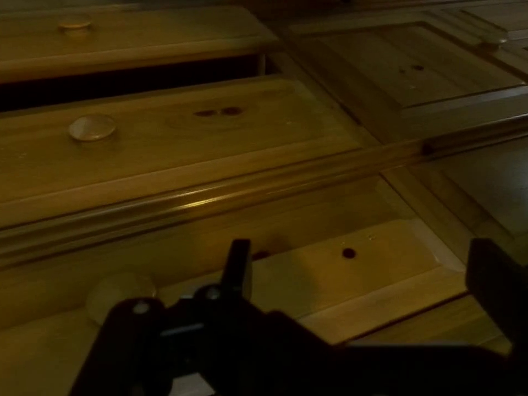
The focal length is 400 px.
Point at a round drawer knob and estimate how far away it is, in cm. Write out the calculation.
Pixel: (93, 127)
Opposite edges: (69, 128), (115, 128)
Size in pixels = 115 - 69 = 46 px
Physical size ≈ 4.5 cm
Distance from the camera = focal length · physical size / size in pixels = 400 · 4.5 / 46 = 39.1 cm
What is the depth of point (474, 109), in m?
0.54
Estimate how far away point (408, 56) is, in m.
0.66
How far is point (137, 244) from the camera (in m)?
0.33
